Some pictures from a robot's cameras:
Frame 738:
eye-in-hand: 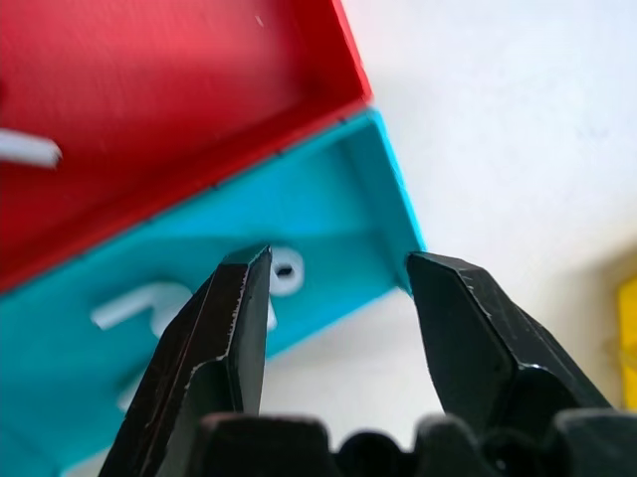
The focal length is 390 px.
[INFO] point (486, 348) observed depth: 68 mm
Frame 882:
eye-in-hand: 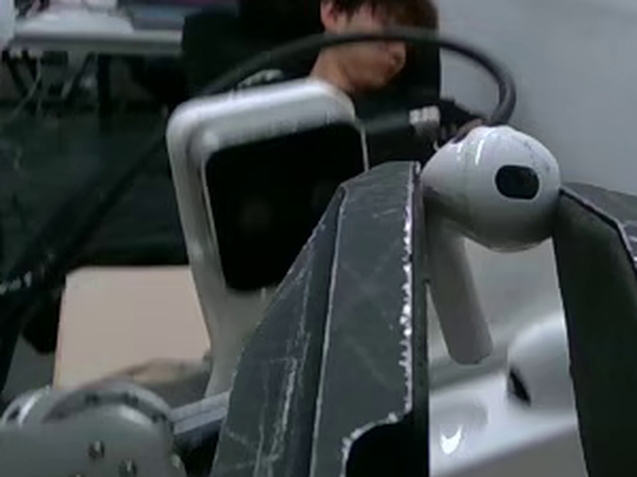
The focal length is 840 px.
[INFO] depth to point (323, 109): 210 mm
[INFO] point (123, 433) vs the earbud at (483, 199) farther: point (123, 433)
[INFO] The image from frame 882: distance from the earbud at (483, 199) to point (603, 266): 23 mm
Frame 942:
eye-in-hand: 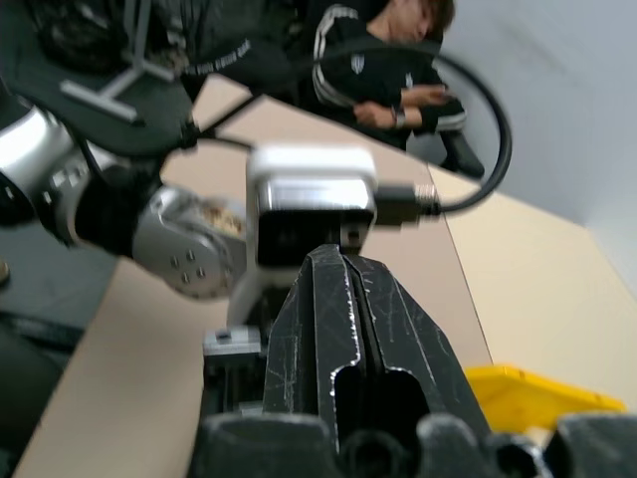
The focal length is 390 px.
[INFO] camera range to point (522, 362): 441 mm
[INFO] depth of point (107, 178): 235 mm
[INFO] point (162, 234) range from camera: 226 mm
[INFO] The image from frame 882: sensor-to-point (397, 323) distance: 65 mm
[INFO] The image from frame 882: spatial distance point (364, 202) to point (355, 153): 135 mm
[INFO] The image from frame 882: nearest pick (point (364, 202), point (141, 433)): point (364, 202)
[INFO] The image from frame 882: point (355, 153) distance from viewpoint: 217 mm
